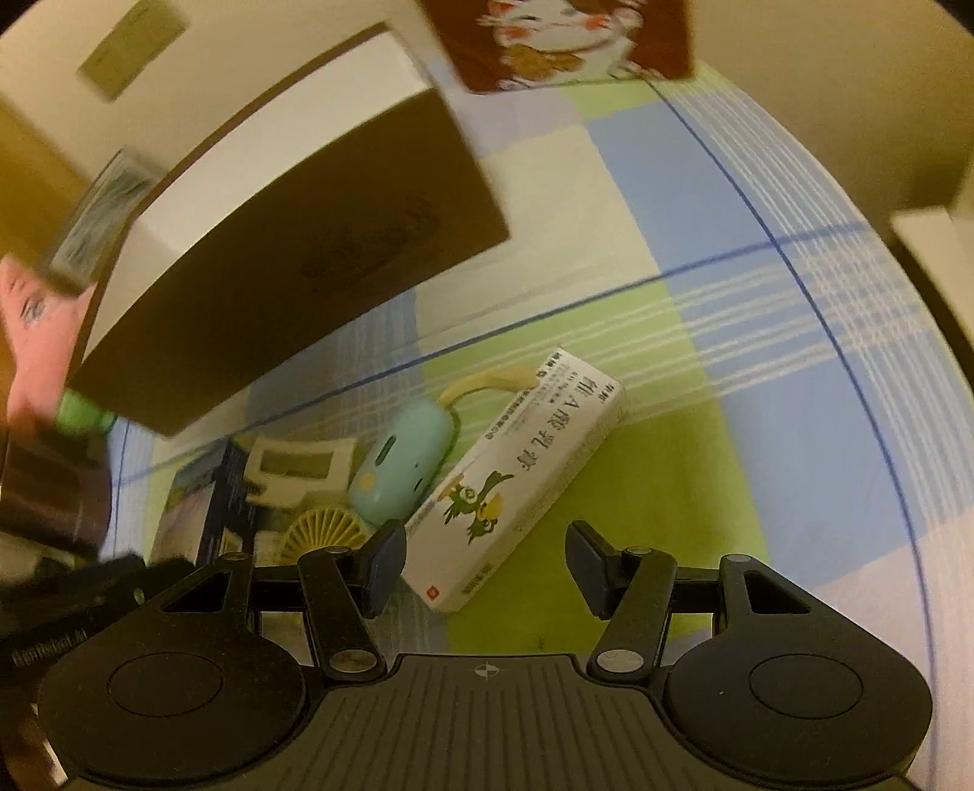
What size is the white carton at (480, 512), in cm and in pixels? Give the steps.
True size ≈ 12.6 cm
Endpoints: (414, 591), (600, 371)
Size in pixels = √((600 - 414)² + (591 - 371)²) = 288 px
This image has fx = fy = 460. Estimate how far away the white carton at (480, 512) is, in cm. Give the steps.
Depth = focal length × true size / size in pixels = 460 × 12.6 / 288 = 20.1 cm
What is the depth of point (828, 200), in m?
0.205
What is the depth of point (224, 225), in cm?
19.9
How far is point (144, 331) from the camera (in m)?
0.234
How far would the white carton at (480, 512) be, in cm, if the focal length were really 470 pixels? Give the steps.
Depth = focal length × true size / size in pixels = 470 × 12.6 / 288 = 20.6 cm
